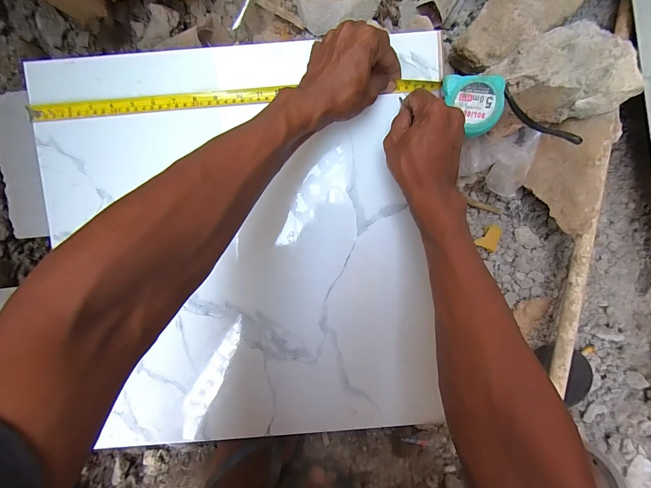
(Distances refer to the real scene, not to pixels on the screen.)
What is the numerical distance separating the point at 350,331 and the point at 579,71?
16.05 inches

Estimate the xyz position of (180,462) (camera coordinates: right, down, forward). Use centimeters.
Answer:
(-22.9, 34.7, 48.2)

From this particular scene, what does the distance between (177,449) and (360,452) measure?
11.58 inches

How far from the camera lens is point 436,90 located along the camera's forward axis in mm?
365

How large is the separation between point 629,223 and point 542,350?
0.734 ft

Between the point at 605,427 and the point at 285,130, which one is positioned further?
the point at 605,427

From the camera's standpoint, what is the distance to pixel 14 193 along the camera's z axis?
431 millimetres

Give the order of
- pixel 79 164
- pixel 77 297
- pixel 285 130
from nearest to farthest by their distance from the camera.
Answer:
pixel 77 297
pixel 285 130
pixel 79 164

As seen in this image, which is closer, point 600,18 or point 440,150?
point 440,150

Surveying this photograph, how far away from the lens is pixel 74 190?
0.38 metres

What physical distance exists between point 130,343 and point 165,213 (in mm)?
75

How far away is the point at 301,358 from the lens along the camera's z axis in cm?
40.1

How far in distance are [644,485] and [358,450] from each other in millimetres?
397

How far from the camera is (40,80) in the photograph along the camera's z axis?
361mm

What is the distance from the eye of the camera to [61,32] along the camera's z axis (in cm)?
47.4

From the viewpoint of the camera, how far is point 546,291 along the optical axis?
47.1 centimetres

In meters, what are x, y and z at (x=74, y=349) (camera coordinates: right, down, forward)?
(-0.116, 0.049, 0.141)

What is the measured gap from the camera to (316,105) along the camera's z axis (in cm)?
27.6

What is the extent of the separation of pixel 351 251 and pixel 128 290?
26.7cm

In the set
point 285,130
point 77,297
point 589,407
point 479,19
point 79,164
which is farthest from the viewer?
point 589,407

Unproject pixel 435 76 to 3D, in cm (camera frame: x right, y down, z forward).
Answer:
(13.4, -20.3, 37.0)

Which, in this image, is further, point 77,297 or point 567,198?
point 567,198

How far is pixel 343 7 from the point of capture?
1.396 ft
